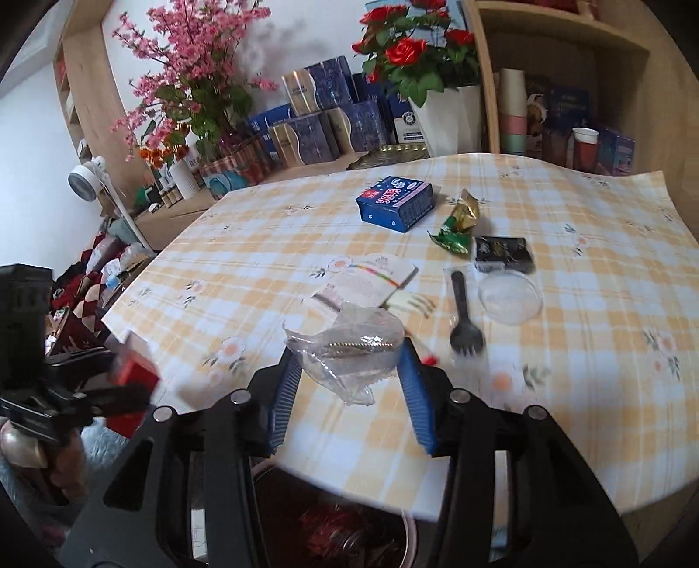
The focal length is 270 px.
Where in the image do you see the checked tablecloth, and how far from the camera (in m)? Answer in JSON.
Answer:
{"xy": [568, 393], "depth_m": 0.145}

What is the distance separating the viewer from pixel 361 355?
0.352 ft

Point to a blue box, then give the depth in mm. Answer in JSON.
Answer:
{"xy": [395, 202], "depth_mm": 341}

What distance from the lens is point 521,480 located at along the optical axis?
46 millimetres

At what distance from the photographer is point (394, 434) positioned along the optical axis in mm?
172

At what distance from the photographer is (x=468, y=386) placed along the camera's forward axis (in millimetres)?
183

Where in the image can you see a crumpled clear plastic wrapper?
(344,349)

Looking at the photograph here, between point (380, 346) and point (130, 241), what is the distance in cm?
207.9

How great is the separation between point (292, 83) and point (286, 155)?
26.5 cm

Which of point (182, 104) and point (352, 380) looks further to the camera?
point (182, 104)

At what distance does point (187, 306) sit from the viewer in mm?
360

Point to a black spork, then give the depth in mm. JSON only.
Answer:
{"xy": [465, 318], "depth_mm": 226}

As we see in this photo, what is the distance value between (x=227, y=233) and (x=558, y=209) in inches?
24.07

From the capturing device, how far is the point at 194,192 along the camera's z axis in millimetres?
1134

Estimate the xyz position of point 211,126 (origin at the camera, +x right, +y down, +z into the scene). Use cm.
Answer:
(-59.0, -65.2, 89.9)

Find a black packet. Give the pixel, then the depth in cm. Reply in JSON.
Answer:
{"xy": [502, 253], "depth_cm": 25.3}

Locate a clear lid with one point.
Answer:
(509,297)

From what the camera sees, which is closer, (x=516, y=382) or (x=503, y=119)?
(x=516, y=382)

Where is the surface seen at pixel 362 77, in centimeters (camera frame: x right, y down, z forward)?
(3.9, -62.0, 65.1)

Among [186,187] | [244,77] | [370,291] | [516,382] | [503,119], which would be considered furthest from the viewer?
[186,187]

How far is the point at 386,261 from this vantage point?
313 mm

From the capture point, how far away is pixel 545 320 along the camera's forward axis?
19.9cm

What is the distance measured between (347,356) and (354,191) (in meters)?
0.438
